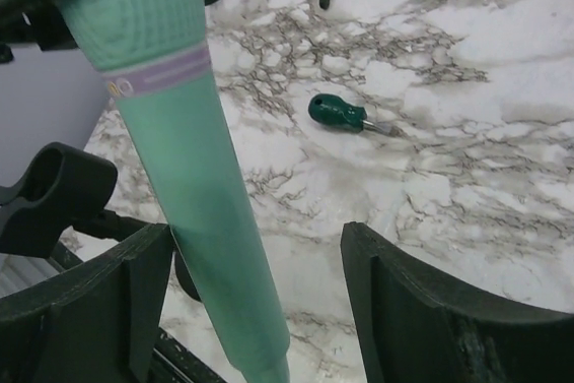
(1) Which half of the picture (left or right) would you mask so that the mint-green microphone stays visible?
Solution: Right.
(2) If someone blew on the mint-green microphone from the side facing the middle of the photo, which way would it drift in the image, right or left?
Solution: Left.
